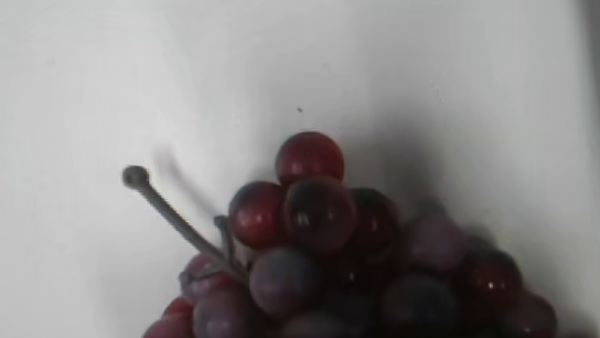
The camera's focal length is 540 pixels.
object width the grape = 1.7cm
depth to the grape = 12.1cm
